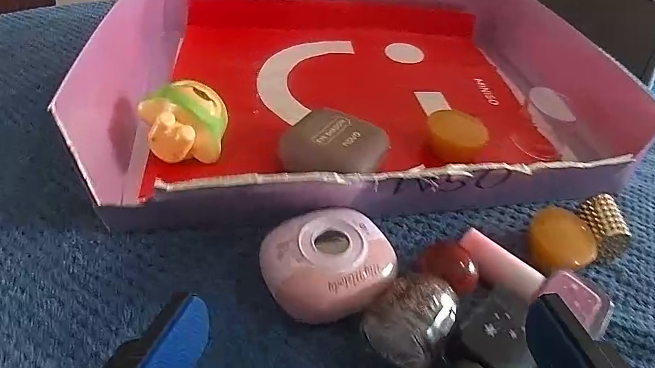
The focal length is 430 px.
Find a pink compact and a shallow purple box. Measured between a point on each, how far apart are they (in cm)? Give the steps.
Pink compact: pixel (327, 264), depth ≈ 15.1 cm
Shallow purple box: pixel (580, 96), depth ≈ 29.0 cm
Offset in the image plane ≈ 20.1 cm
Depth offset = 29.0 - 15.1 = 13.9 cm
Straight-line distance = sqrt(offset in the image plane^2 + depth offset^2) = sqrt(20.1^2 + 13.9^2) = 24.4 cm
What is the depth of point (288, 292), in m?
0.146
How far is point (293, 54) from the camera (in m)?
0.309
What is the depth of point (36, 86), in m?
0.234
